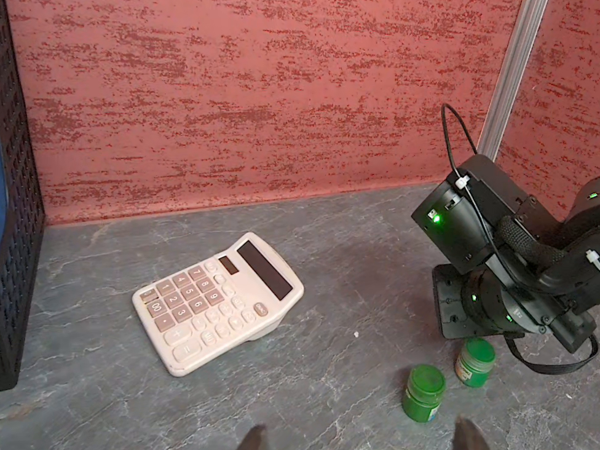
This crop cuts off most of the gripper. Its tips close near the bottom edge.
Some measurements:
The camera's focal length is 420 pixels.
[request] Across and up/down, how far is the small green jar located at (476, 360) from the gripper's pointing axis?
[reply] 11.5 centimeters right and 22.7 centimeters down
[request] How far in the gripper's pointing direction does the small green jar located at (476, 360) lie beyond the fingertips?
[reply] 24.2 centimeters
